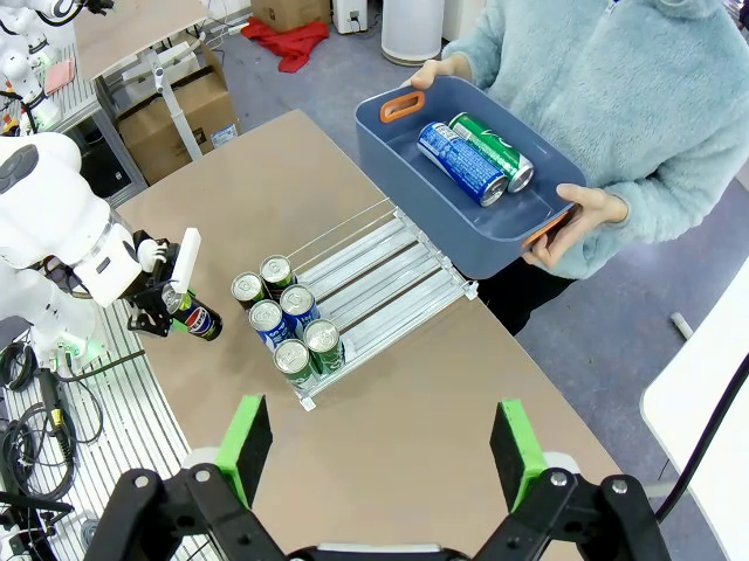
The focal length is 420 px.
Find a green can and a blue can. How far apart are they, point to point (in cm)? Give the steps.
Green can: pixel (492, 151), depth ≈ 55.1 cm
Blue can: pixel (459, 160), depth ≈ 56.1 cm
Offset across the image ≈ 4.8 cm
Depth offset = 56.1 - 55.1 = 1.0 cm
Distance = √(offset across the image² + depth offset²) = √(4.8² + 1.0²) = 4.9 cm
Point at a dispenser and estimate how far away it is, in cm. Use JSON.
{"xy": [385, 264], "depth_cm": 81.3}
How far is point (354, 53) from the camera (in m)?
2.529
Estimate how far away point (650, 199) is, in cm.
49.8
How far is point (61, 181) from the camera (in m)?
0.334
